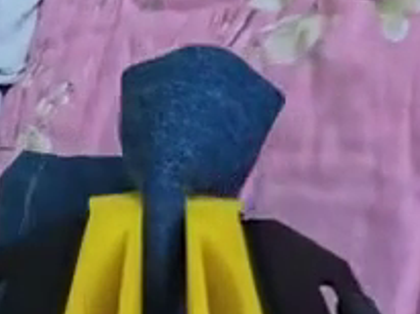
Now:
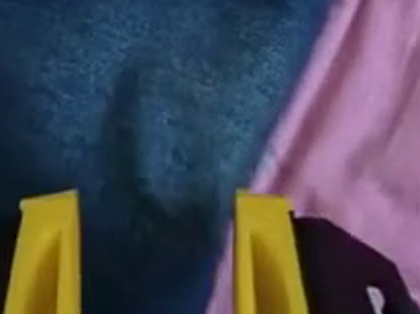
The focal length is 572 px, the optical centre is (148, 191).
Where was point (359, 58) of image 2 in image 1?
hidden
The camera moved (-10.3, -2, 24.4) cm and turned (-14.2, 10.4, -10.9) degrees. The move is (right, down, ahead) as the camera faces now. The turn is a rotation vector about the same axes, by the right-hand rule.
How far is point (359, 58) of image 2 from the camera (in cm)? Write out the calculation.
Match in image 1: hidden, so can't triangulate
Depth by eye ≈ 19.9 cm
